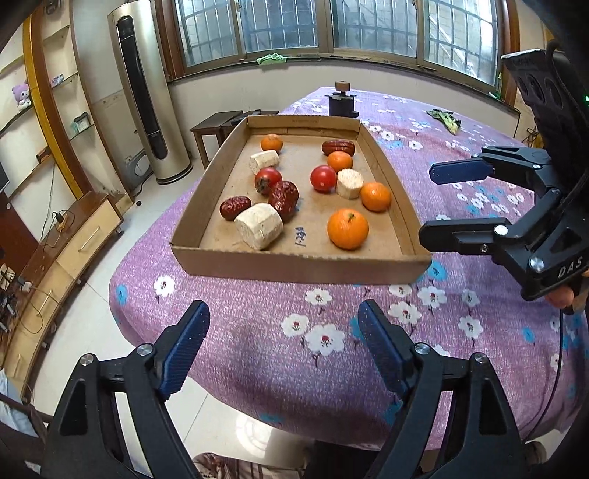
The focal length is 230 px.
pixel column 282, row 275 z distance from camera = 16.9 centimeters
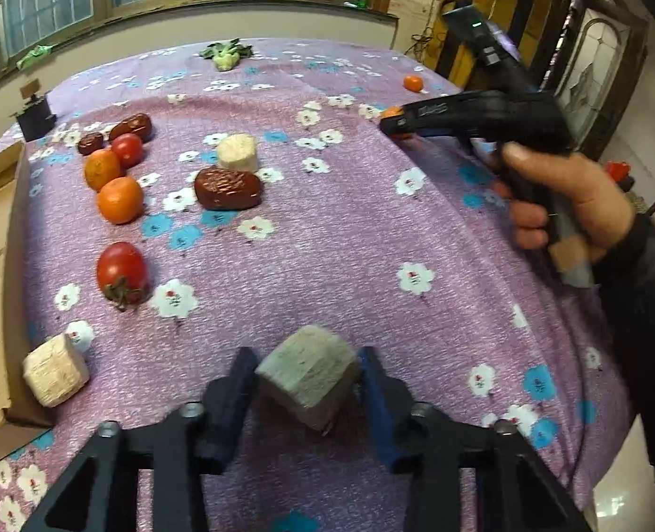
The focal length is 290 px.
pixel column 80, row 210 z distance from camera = 15.7 centimeters
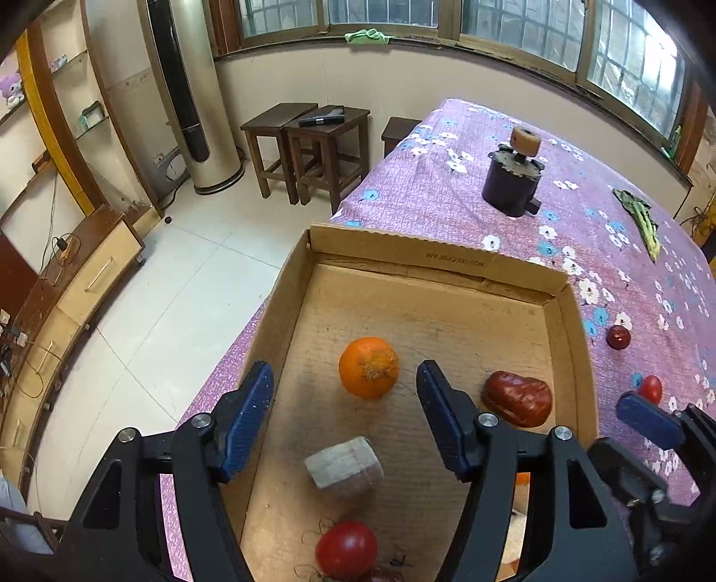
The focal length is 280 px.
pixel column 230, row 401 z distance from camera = 8.5 centimeters
